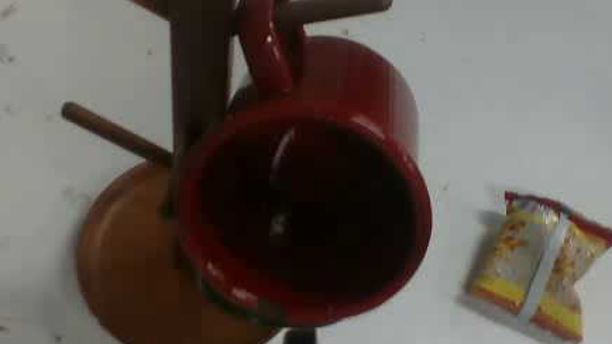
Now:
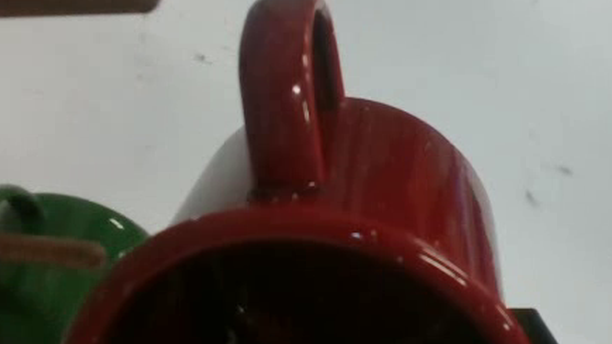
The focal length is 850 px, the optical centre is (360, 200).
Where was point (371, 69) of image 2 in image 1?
[482, 23]
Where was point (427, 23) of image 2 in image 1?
out of view
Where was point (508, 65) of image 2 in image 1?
[598, 3]
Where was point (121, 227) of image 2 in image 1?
hidden
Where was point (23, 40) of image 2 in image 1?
hidden
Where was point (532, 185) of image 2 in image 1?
out of view
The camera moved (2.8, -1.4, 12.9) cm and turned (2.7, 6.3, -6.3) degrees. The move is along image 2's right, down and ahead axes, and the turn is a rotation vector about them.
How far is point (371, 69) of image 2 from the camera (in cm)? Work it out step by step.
Same point in image 1: (482, 23)
Lens distortion: small
Without the rotation = (482, 23) rotated by (-2.7, -6.3, 6.3) degrees = (403, 75)
Parallax in x = 403 - 371 = 32 px
Pixels from centre = 403 - 360 = 43 px
Depth = (focal length × move right - pixels from centre × move ahead) / parallax = (850 × 2.8 - 43 × 12.9) / 32 = (2380 - 554.7) / 32 = 1825.3 / 32 = 57.0 cm
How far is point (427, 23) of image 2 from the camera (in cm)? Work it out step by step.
Same point in image 1: out of view, so can't triangulate
Estimated depth ≈ 60.6 cm
